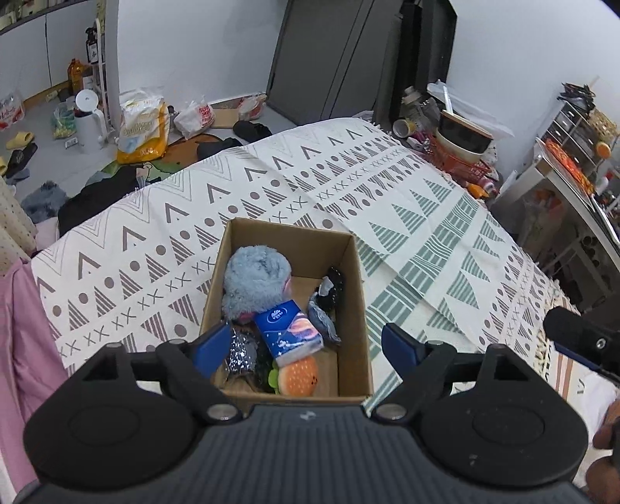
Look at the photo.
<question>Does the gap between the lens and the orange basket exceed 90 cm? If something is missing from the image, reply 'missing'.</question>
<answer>no</answer>
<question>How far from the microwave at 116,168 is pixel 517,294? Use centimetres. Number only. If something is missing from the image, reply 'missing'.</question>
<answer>missing</answer>
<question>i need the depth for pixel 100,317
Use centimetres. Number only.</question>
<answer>29.6</answer>
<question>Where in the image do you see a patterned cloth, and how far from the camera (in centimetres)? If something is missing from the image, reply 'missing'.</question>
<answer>155,232, 38.2 cm</answer>
